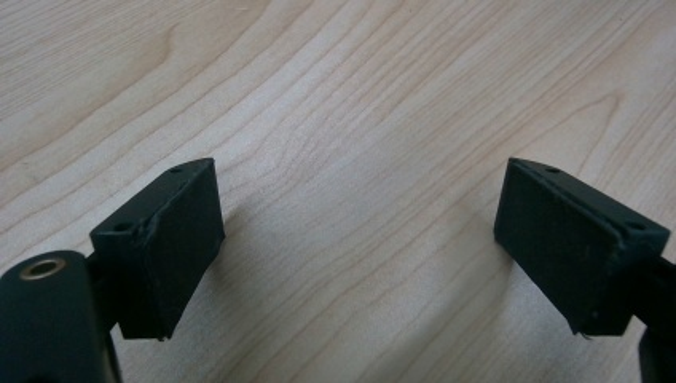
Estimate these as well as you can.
Prompt: Can you tell how far point (x=657, y=236) is from the camera?
(A) 5.8 cm
(B) 12.7 cm
(C) 8.6 cm
(D) 18.8 cm
Response: A

Prompt: Determine the distance from point (x=203, y=190) to point (x=330, y=102).
(A) 3.7 cm
(B) 5.8 cm
Response: B

Prompt: What's the camera depth reading for point (x=259, y=118)?
(A) 30.2 cm
(B) 18.8 cm
(C) 11.7 cm
Response: C

Prompt: Camera-to-point (x=203, y=190) range?
(A) 15.0 cm
(B) 8.1 cm
Response: B

